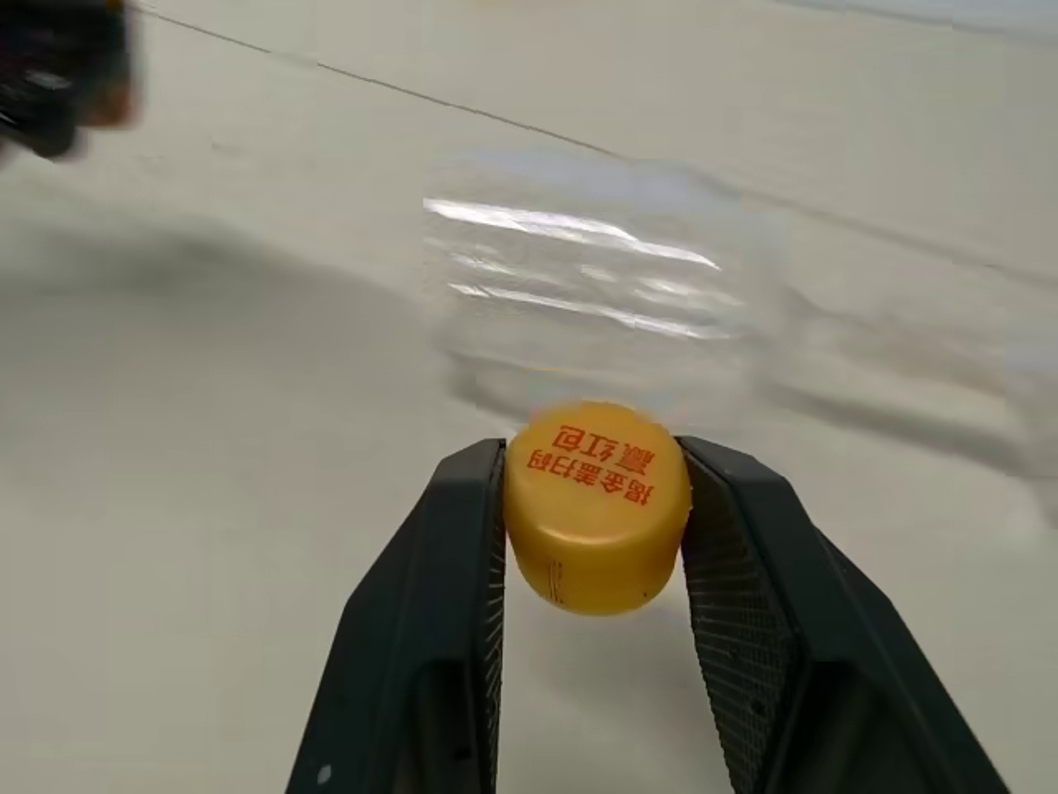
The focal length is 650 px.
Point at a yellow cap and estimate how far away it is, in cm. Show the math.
Pixel: (595, 505)
Endpoints: (596, 402), (596, 614)
Apparent span = 614 - 402 = 212 px
Real span ~ 2.9 cm
Distance from the camera = focal length * real span / apparent span = 650 * 2.9 / 212 = 8.9 cm
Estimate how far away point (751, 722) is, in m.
0.068
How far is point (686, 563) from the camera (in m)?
0.093
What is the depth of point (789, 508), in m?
0.073
